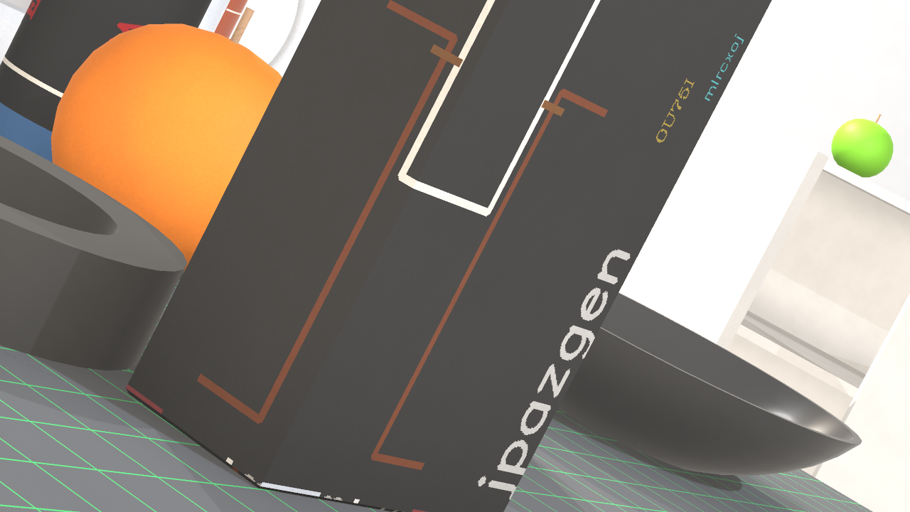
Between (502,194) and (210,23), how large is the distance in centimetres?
46.2

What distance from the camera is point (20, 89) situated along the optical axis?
690 mm

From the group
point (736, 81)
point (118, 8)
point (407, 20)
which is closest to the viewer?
point (407, 20)

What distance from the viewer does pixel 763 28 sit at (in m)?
4.580

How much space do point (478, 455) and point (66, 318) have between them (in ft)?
0.320

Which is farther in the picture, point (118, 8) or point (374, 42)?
point (118, 8)

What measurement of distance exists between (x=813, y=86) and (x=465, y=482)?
421.2cm

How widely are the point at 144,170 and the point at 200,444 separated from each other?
0.155 metres

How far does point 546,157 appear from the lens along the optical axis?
0.485m

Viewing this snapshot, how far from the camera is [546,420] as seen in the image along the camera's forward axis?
1.741 feet

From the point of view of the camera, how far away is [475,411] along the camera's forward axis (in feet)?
1.665

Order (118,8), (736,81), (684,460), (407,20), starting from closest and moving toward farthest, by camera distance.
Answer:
(407,20)
(118,8)
(684,460)
(736,81)

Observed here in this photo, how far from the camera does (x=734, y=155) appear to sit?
210.5 centimetres

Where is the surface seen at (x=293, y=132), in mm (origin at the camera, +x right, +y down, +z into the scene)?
(-33, -25, 475)

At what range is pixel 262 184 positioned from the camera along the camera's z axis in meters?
0.477

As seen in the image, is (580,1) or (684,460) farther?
(684,460)

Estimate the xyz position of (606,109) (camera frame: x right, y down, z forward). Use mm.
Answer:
(32, -31, 493)

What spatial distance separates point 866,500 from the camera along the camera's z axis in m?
2.060

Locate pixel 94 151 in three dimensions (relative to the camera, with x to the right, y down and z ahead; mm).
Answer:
(-95, -27, 617)

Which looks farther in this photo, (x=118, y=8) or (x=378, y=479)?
(x=118, y=8)

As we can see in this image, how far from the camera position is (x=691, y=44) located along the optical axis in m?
0.506

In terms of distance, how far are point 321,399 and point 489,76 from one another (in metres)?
0.072

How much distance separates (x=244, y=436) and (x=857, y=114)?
432.9 cm
